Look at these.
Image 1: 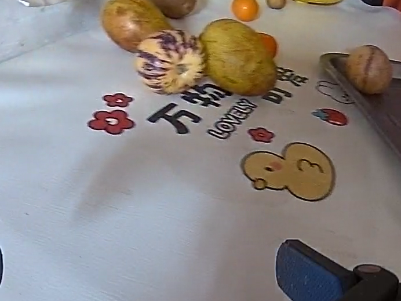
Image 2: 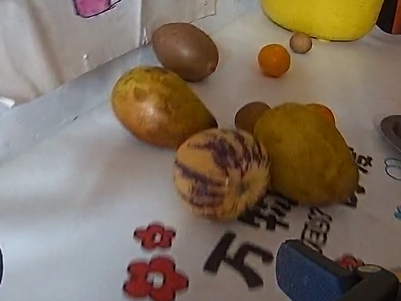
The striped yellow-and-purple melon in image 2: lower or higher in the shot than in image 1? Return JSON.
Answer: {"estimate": "lower"}
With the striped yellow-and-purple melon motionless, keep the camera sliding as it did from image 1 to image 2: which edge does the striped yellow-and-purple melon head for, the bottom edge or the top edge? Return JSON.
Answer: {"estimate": "the bottom edge"}
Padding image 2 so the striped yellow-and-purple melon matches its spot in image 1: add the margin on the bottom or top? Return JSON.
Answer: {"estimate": "bottom"}
